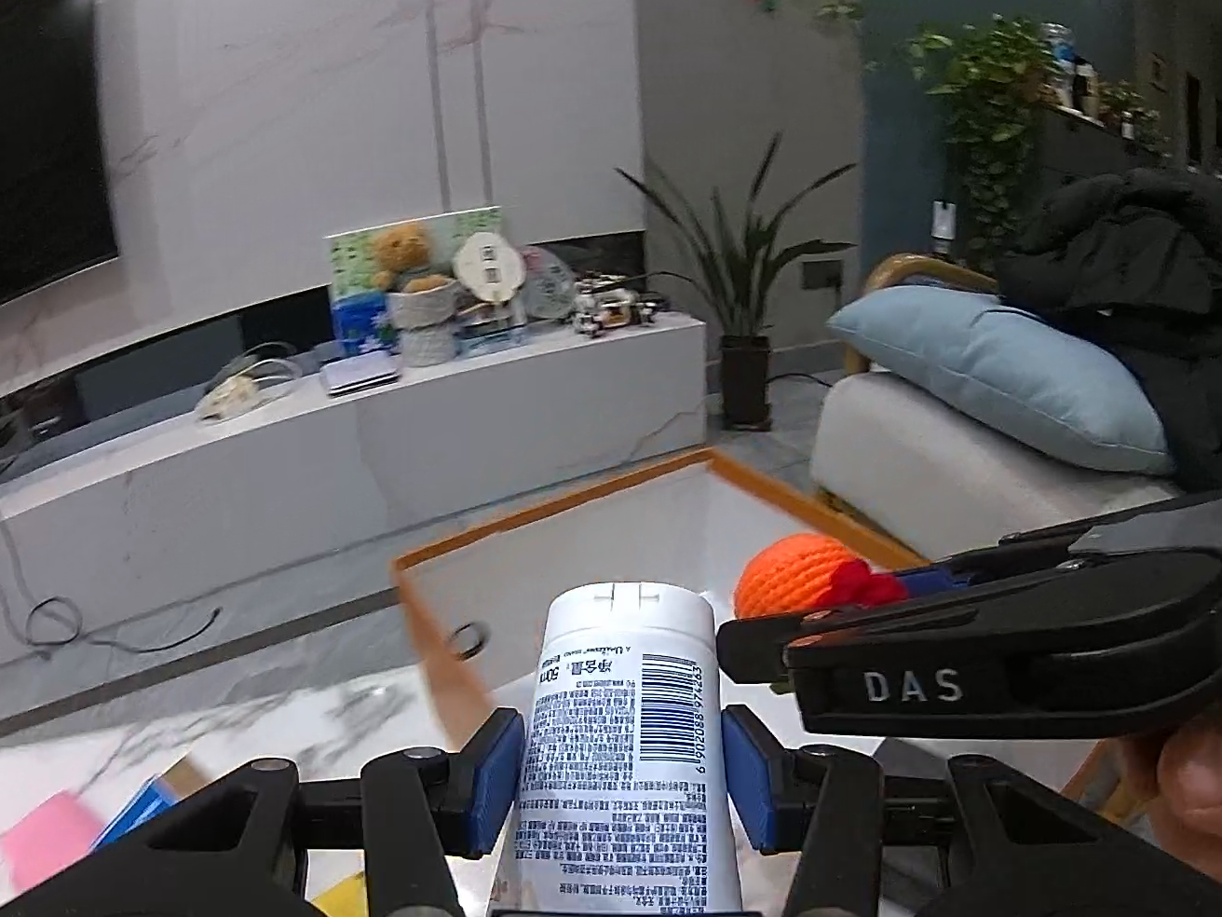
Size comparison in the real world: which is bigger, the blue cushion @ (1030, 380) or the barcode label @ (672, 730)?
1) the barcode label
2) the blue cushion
2)
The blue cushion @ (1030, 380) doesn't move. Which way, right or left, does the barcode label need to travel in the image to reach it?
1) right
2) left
1)
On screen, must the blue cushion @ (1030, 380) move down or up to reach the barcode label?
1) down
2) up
1)
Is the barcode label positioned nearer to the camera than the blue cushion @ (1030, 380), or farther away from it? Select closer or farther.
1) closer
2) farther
1)
